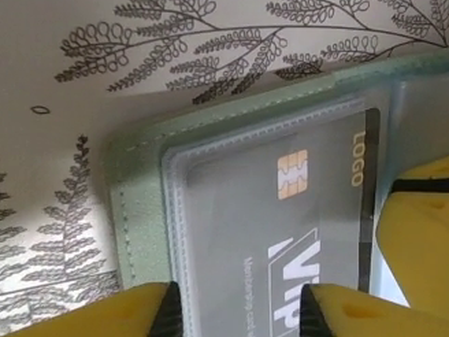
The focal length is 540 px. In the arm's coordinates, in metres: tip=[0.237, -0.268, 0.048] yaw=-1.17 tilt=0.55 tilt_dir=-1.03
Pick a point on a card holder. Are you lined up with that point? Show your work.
Card holder: at (143, 195)
Going straight down, the gripper lands at: (178, 235)
Gap right in the image ≈ -0.006 m
Gap up in the image ≈ 0.011 m
Image right, in the arm's axes = (cos(yaw), sin(yaw)) = (cos(-1.17), sin(-1.17)) = (0.390, -0.921)
Image up, in the arm's axes = (-sin(yaw), cos(yaw)) = (0.921, 0.390)
Move = gap right × image right + gap up × image up = -0.006 × (0.390, -0.921) + 0.011 × (0.921, 0.390) = (0.008, 0.010) m
Target = tip + move = (0.237, -0.268) + (0.008, 0.010) = (0.245, -0.258) m
Length of the move = √(0.008² + 0.010²) = 0.013 m
Lined up (within 0.02 m)? 0.013 < 0.02, so yes
